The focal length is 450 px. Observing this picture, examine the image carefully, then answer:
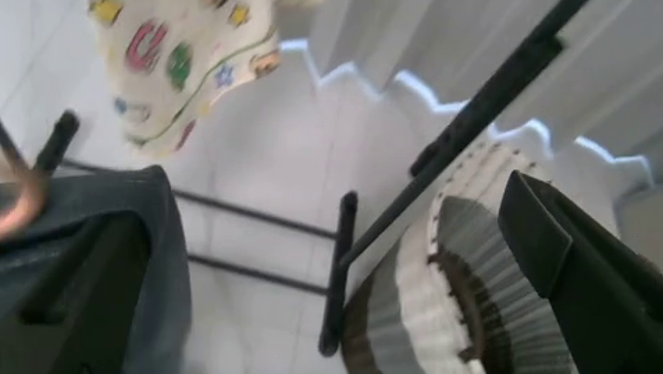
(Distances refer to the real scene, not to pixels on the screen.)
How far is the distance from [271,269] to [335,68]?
0.639m

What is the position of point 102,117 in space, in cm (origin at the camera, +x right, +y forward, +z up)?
(-57.7, 109.1, 17.5)

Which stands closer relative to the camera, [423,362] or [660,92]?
[423,362]

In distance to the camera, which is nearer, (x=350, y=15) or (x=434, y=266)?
(x=434, y=266)

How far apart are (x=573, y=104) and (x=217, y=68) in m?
1.245

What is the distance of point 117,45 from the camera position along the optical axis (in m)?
0.346

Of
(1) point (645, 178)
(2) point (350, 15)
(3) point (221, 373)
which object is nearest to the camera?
(3) point (221, 373)

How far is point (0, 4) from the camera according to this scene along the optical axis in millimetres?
1143

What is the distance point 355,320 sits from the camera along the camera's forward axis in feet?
3.046

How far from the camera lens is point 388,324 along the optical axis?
2.505 ft

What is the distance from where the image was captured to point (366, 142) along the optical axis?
1.281 m

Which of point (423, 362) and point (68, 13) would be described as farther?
point (68, 13)

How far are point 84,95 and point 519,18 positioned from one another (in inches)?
44.15

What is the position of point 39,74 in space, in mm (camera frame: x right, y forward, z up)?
(-745, 1092, 288)

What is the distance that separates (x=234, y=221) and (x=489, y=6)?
0.826 m

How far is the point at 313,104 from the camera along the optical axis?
4.202 feet

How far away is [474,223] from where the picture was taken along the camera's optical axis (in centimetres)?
94.3

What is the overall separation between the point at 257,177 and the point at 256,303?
322mm

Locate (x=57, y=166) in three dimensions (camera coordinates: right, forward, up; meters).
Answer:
(-0.637, 0.997, 0.049)

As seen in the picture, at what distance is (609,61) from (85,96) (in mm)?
1373

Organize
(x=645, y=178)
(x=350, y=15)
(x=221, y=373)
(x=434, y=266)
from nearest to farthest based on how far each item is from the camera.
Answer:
1. (x=434, y=266)
2. (x=221, y=373)
3. (x=350, y=15)
4. (x=645, y=178)

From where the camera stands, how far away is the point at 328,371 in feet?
3.183

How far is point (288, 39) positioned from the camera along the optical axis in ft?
4.363
